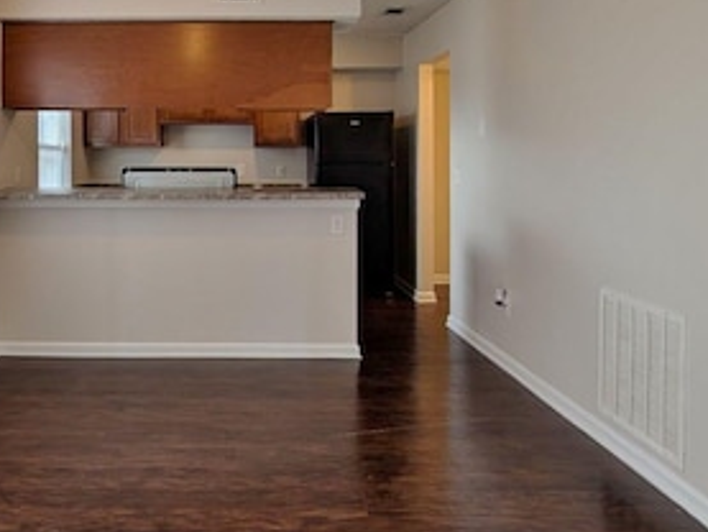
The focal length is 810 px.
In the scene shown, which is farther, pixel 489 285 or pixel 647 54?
pixel 489 285

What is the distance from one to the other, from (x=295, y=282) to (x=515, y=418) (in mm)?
1699

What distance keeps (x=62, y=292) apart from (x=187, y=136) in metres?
2.90

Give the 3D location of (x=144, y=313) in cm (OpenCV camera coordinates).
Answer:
(-132, 30, 493)

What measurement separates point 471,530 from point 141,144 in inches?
203

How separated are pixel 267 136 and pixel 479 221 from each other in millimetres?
2665

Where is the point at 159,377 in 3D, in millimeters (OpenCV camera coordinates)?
(-1099, 624, 4433)

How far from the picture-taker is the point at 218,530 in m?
2.54

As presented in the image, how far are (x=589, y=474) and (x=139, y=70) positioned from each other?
10.9 feet

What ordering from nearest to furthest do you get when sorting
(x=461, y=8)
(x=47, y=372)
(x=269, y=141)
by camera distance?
1. (x=47, y=372)
2. (x=461, y=8)
3. (x=269, y=141)

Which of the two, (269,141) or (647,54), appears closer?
(647,54)

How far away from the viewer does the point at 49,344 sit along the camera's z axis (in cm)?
484

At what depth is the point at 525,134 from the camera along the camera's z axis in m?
4.45

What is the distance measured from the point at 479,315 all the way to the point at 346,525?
9.53ft

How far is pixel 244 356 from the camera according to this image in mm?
4982

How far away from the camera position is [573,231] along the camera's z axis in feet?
12.6

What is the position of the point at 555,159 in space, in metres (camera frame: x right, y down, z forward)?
(0.94, -0.51, 4.04)

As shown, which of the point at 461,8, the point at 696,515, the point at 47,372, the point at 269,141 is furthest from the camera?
the point at 269,141

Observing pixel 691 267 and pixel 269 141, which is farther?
pixel 269 141

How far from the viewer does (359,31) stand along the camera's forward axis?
23.1 ft

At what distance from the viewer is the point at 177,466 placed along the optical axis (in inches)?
122

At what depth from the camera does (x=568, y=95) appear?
387 cm

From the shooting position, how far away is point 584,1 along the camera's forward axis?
12.0 feet
